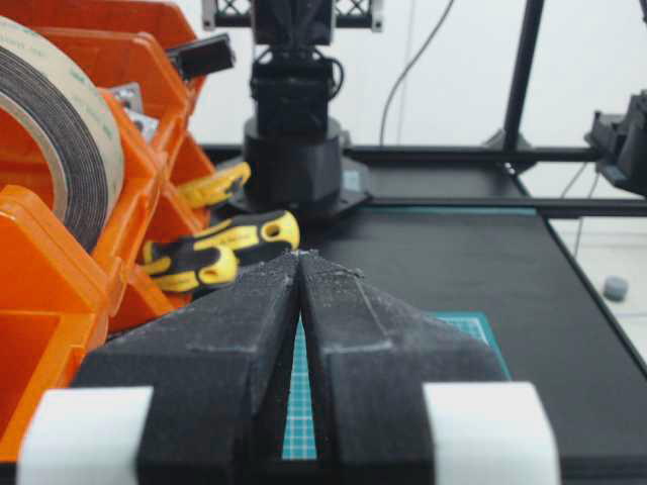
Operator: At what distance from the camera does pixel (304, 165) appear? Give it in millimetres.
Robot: Approximately 714mm.
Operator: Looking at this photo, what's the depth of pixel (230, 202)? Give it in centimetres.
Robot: The depth is 73.4cm.
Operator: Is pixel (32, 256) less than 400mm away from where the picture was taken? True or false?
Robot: True.
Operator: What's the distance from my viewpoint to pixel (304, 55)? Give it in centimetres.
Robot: Looks like 63.9cm.
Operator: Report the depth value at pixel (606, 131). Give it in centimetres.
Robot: I'd say 89.1cm.
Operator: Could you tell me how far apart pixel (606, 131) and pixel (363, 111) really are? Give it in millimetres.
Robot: Around 782mm, point to point.
